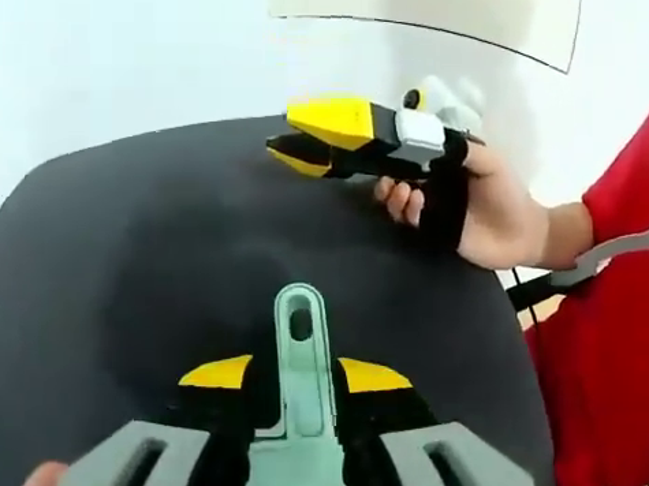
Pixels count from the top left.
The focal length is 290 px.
Q1. Next: depth of the point at column 511, row 210 minus depth of the point at column 394, row 387. [centimetres]
A1. It's 10.7cm deeper.

Q2. Could you estimate how far the point at column 391, row 331 is from the camera (centimetres)?
A2. Estimated at 19.1cm.

Q3. Find the difference in distance from the camera, the dark counter seen at column 82, row 273 versus the broom seen at column 301, row 418. [centimetres]
A3. Just about 8.2cm.

Q4. For the point at column 63, row 94 and the point at column 385, row 284, which is farther from the camera?
A4. The point at column 63, row 94 is deeper.

